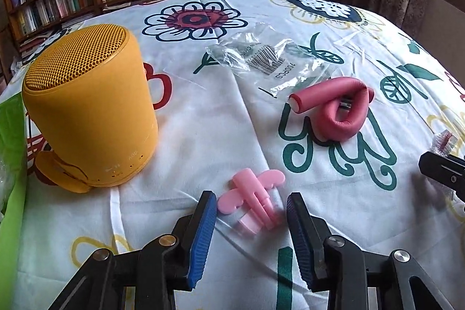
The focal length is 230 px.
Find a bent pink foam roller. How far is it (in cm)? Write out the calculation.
Position in the image: (335, 113)
Edges: (325, 80), (349, 139)
Apparent span = √((349 − 325)² + (139 − 80)²) = 64 px
Real span ≈ 4.7 cm
Distance = focal length × real span ÷ apparent span = 230 × 4.7 ÷ 64 = 16.9 cm
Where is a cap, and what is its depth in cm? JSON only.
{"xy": [444, 142], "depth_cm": 13.8}
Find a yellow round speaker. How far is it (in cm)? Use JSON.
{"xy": [91, 110], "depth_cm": 7.9}
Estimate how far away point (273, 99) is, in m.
0.182
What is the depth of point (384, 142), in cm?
16.3
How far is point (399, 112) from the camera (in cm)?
19.2
